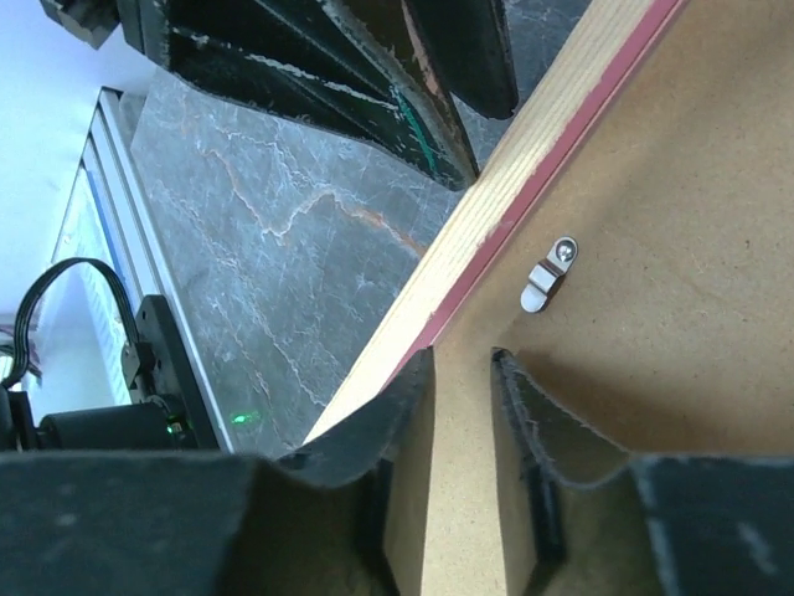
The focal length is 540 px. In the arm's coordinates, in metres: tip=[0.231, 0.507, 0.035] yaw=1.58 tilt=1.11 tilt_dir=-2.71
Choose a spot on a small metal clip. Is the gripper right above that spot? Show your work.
Small metal clip: at (548, 272)
Where the gripper would land: (492, 358)
Gap right in the picture ≈ 0.022 m
Gap up in the picture ≈ 0.024 m
Picture right, in the arm's axes = (cos(yaw), sin(yaw)) = (cos(1.58), sin(1.58)) = (-0.009, 1.000)
Picture up, in the arm's axes = (-sin(yaw), cos(yaw)) = (-1.000, -0.009)
Move = gap right × picture right + gap up × picture up = 0.022 × (-0.009, 1.000) + 0.024 × (-1.000, -0.009) = (-0.024, 0.022) m
Target = tip + move = (0.231, 0.507) + (-0.024, 0.022) = (0.207, 0.529) m
Distance to move = √((-0.024)² + 0.022²) = 0.033 m
Lined up (within 0.02 m)? 0.033 ≥ 0.02, so no
